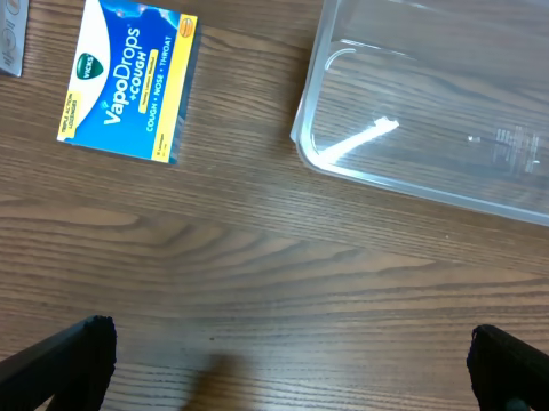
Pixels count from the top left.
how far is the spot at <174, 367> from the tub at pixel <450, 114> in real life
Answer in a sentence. The distance from the tub at pixel <450, 114> to the spot at <174, 367> is 12.5 inches.
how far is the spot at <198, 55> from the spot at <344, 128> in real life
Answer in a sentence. The distance from the spot at <344, 128> to the spot at <198, 55> is 5.3 inches.
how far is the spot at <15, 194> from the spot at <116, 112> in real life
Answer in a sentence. The distance from the spot at <116, 112> to the spot at <15, 194> is 4.3 inches.
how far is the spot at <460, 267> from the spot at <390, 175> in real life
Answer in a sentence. The distance from the spot at <390, 175> to the spot at <460, 267> is 4.1 inches.
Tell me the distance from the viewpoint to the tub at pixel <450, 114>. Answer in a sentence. Looking through the camera, the tub at pixel <450, 114> is about 12.5 inches away.
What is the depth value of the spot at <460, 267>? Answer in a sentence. The z-distance from the camera to the spot at <460, 267> is 12.6 inches.
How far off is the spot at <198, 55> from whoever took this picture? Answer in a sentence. The z-distance from the camera to the spot at <198, 55> is 12.0 inches.
